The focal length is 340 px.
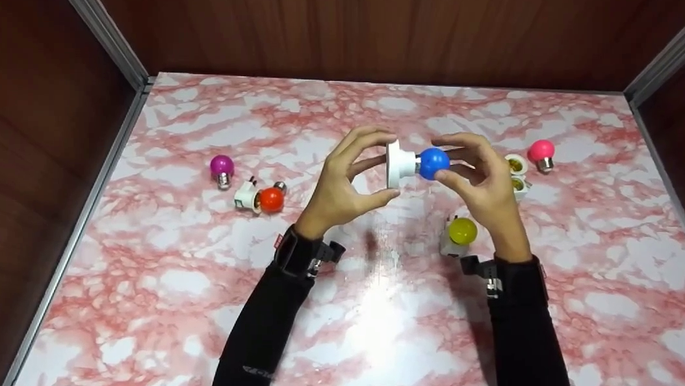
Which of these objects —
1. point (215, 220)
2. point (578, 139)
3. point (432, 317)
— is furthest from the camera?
point (578, 139)

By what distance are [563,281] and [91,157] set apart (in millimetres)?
968

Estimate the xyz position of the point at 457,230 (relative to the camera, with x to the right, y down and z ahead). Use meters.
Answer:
(0.184, 0.060, 0.545)

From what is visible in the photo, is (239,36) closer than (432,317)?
No

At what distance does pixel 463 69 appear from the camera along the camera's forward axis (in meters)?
0.787

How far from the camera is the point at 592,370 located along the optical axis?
1.703 feet

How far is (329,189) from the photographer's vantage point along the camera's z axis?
0.435 m

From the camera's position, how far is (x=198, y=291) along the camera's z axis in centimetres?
58.1

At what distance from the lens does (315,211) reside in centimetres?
44.5

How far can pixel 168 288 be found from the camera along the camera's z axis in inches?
23.00

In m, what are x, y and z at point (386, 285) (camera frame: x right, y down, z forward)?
(0.074, 0.156, 0.581)

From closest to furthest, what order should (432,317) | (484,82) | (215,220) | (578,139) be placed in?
(432,317), (215,220), (578,139), (484,82)

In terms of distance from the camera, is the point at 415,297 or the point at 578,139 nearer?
the point at 415,297

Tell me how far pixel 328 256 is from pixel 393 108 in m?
0.422

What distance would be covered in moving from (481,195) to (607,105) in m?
0.588

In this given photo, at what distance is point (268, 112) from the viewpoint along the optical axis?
0.762m

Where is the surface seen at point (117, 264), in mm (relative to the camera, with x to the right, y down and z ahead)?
(-390, 123, 603)

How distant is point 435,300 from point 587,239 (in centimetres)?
30.9

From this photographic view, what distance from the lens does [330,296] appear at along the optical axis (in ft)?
1.888

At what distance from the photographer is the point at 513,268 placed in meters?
0.437

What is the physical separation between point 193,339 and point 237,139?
0.389 m

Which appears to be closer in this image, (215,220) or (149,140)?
(215,220)

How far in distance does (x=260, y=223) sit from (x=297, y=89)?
1.098 feet
